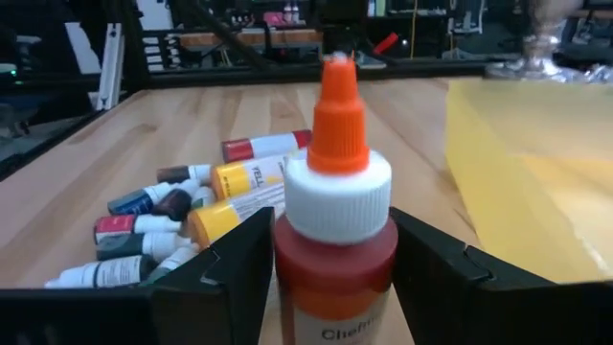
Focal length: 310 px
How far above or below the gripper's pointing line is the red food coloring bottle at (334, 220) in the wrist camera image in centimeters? Should be 1.9 centimeters up.
